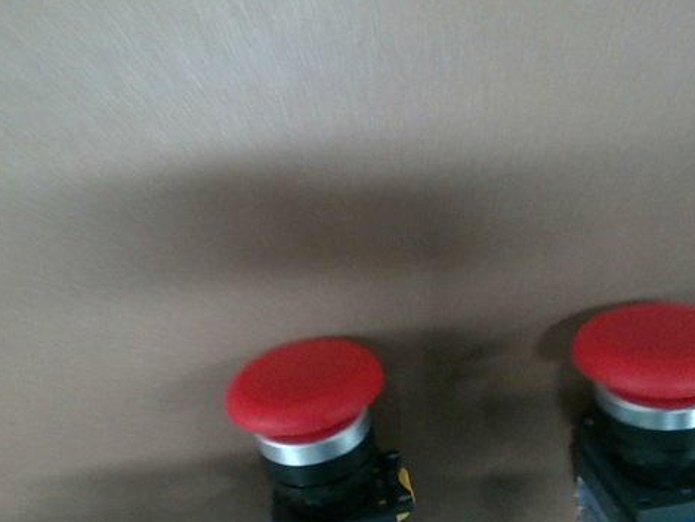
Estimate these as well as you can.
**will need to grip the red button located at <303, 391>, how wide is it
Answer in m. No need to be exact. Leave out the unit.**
0.04

